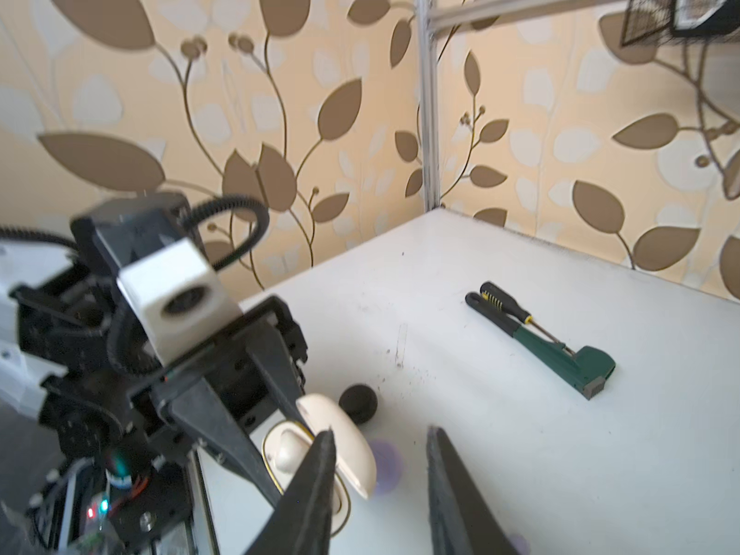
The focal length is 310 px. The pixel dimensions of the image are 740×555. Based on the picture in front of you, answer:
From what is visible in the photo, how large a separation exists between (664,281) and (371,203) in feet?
2.00

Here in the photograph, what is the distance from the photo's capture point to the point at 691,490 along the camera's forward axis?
0.28 m

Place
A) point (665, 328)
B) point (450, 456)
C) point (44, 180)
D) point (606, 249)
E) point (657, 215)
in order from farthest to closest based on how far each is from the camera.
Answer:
point (606, 249), point (657, 215), point (44, 180), point (665, 328), point (450, 456)

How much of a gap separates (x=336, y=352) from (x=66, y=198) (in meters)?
0.48

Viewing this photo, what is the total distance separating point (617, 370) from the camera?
1.274 ft

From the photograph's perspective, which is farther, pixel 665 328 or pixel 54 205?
pixel 54 205

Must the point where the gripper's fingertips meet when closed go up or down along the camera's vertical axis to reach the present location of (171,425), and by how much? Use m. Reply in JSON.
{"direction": "down", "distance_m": 0.031}

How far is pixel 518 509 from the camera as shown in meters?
0.29

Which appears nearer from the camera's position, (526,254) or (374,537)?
(374,537)

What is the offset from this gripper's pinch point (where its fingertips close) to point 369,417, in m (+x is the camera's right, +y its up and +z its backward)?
(-0.003, -0.110, -0.286)

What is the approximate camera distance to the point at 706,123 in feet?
1.40

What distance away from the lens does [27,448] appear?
0.43 metres

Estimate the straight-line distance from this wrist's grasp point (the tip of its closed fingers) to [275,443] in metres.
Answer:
0.09

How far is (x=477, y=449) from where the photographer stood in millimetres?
339

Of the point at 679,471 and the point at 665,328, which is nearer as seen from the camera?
the point at 679,471

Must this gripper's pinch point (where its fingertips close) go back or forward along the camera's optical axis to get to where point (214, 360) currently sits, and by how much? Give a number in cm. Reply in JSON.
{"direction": "forward", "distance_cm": 9.8}

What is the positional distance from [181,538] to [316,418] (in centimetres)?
27.8

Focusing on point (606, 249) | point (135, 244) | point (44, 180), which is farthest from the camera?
point (606, 249)

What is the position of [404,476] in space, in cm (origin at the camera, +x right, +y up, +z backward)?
(3.7, -19.5, -32.8)

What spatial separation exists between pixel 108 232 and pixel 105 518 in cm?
34.6

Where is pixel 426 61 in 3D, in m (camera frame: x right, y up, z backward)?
(0.138, 0.488, -0.741)

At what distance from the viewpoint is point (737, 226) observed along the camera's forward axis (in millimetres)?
438

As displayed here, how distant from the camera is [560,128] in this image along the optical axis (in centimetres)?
58.2

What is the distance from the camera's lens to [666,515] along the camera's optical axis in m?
0.27

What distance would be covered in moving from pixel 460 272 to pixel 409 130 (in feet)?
1.33

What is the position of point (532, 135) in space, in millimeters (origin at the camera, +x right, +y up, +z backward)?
(337, 274, -632)

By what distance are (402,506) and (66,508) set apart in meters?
0.36
